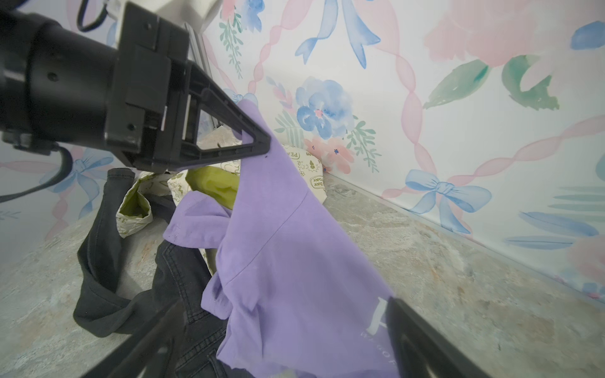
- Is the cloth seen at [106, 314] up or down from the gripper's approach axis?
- Down
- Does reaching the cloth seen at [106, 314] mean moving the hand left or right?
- Left
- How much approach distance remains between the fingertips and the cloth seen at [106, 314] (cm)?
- 16.1 cm
